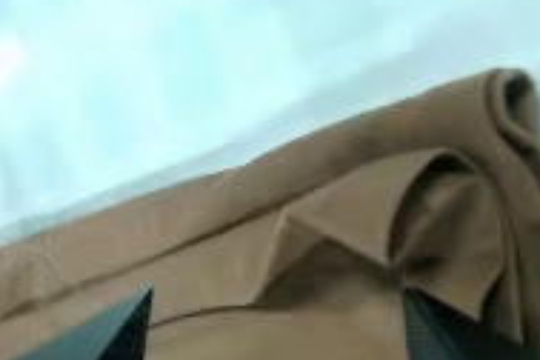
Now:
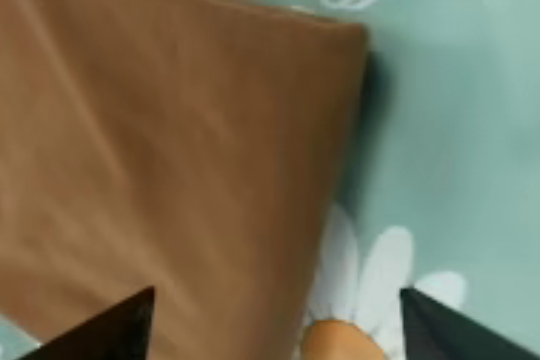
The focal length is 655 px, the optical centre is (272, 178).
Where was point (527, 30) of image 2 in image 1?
out of view
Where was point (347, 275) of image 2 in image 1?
out of view
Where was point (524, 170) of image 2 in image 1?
out of view
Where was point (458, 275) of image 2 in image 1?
out of view
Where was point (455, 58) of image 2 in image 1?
out of view
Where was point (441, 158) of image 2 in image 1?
out of view
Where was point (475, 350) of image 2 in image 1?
on the gripper
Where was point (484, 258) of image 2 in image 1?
out of view
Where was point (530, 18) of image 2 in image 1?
out of view
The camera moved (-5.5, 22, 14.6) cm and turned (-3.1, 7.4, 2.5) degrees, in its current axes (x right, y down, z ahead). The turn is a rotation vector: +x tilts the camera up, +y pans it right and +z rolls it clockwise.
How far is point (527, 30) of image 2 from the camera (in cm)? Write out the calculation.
Same point in image 1: out of view, so can't triangulate
Depth by eye ~ 16.2 cm
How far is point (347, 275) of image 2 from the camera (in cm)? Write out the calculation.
Same point in image 1: out of view, so can't triangulate
Depth by eye ~ 22.3 cm
